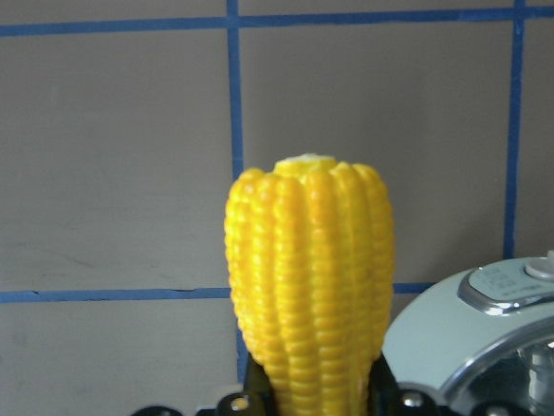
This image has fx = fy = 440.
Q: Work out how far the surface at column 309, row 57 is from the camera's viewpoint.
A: 37.6 cm.
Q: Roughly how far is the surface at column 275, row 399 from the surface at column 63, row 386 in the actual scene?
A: 36.4 cm.
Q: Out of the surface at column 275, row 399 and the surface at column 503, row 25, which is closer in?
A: The surface at column 275, row 399.
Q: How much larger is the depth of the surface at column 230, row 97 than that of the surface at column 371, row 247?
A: 25.4 cm.
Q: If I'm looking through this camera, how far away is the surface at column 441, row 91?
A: 37.6 cm.
